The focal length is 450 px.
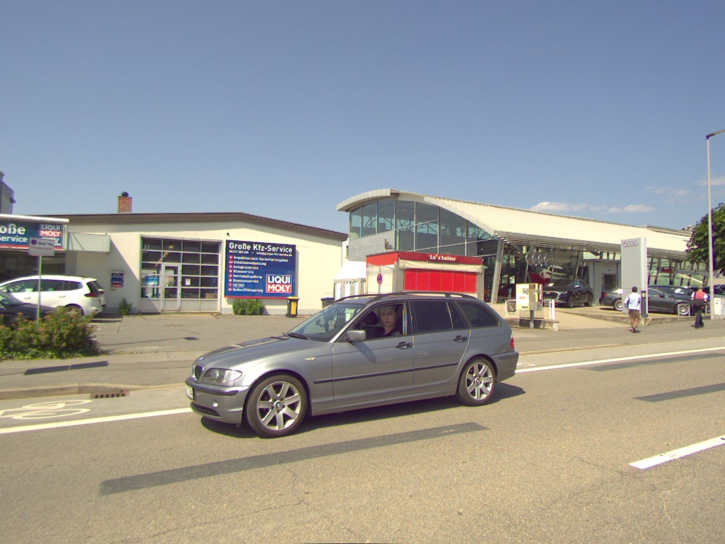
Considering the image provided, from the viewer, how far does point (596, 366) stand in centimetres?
901

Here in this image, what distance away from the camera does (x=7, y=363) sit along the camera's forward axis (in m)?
8.17

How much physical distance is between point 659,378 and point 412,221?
29.4 m

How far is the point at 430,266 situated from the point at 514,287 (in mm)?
3686

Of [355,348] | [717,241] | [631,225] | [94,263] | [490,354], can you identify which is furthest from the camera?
[631,225]

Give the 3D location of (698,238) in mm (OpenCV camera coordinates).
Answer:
(20078, -1918, 27219)

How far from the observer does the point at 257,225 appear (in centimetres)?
2499

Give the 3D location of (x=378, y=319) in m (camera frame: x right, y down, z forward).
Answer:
(0.23, 0.66, 6.43)

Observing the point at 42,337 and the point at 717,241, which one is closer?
the point at 42,337

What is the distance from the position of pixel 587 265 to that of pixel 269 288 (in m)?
22.2

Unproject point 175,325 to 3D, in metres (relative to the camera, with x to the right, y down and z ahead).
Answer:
(-6.89, 1.90, 16.26)

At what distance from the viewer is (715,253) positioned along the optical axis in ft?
85.5

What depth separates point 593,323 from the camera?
19451 mm

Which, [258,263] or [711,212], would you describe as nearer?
[258,263]

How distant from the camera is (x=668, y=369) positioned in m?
8.55

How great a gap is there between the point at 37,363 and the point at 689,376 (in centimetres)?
1196

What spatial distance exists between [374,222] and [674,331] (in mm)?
27377

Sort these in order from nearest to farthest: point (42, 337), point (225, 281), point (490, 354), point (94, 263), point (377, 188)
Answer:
point (490, 354)
point (42, 337)
point (94, 263)
point (225, 281)
point (377, 188)

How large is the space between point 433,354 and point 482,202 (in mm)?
32662

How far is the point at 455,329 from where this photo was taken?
5.77 meters

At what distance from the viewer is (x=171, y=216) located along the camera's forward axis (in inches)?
895

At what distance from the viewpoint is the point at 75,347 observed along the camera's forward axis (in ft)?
31.2

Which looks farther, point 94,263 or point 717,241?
point 717,241
